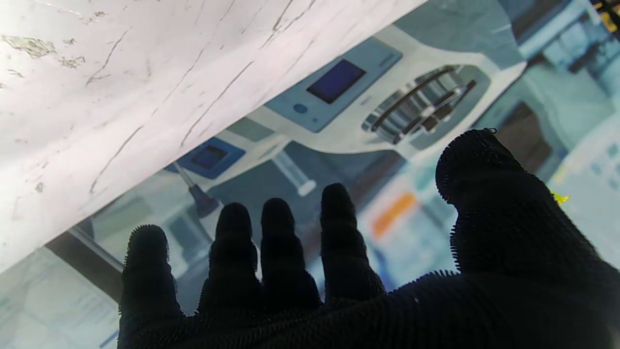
The camera depth at the spot at pixel x=110, y=166 is 185 millimetres.
In this image, the depth of the spot at pixel x=193, y=227 is roughly 464 millimetres.
Of the spot at pixel x=198, y=52 and the spot at pixel x=121, y=180, the one sitting further away is the spot at pixel x=121, y=180.
